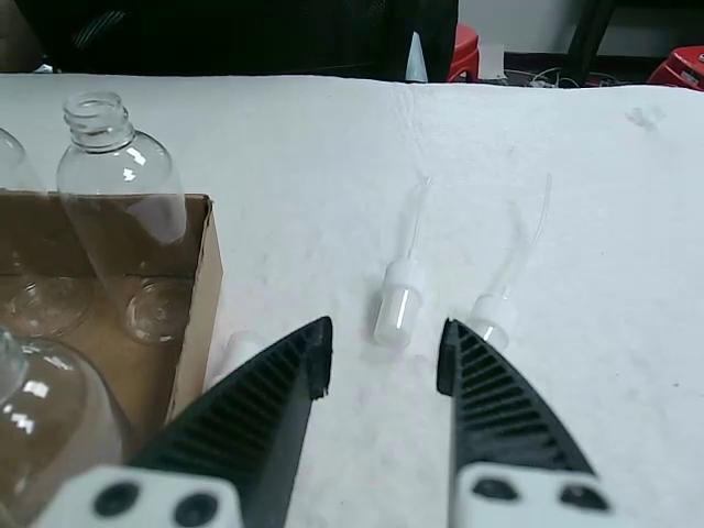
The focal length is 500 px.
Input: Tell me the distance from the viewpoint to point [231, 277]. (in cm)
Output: 27.8
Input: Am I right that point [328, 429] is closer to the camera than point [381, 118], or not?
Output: Yes
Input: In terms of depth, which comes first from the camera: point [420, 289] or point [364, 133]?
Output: point [420, 289]
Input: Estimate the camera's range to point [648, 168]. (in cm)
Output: 37.2
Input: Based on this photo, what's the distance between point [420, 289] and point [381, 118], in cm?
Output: 19.6
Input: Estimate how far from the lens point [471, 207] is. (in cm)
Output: 32.8
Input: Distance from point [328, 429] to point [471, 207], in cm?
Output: 17.8
